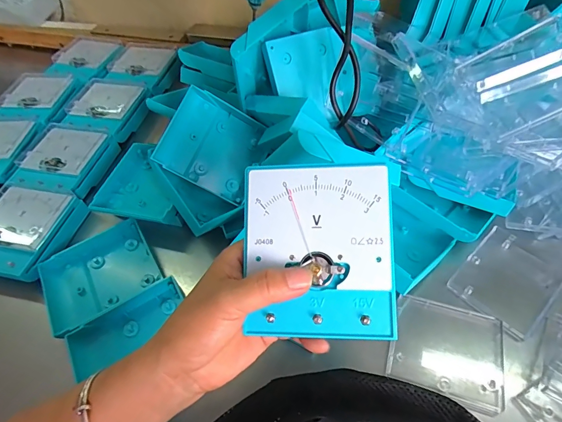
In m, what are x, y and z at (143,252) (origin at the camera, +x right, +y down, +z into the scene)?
(-0.163, 0.049, 0.425)

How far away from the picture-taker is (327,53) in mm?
401

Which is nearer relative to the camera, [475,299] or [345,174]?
[345,174]

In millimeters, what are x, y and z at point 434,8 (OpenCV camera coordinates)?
(183, -242, 422)

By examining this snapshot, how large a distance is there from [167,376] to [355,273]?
0.445ft

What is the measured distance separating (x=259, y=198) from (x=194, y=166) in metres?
0.209

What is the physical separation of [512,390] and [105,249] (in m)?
0.452

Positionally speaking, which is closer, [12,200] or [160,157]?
[160,157]

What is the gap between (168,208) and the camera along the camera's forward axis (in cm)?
41.2

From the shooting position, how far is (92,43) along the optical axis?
0.668 meters

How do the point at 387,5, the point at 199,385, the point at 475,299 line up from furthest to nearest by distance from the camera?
the point at 387,5
the point at 475,299
the point at 199,385

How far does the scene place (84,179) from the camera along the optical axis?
1.578 feet

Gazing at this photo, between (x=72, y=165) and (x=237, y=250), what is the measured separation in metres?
0.353

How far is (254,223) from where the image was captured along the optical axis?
24.0 centimetres

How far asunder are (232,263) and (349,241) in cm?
7.9

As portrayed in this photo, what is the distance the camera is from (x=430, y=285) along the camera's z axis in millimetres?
393

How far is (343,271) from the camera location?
0.228 metres

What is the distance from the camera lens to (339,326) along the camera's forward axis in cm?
22.7

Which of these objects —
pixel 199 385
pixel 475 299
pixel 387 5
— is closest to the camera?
pixel 199 385

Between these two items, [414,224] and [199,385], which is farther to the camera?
[414,224]

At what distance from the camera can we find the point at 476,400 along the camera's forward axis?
1.011 feet

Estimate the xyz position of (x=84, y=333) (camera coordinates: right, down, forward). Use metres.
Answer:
(-0.198, 0.123, 0.361)
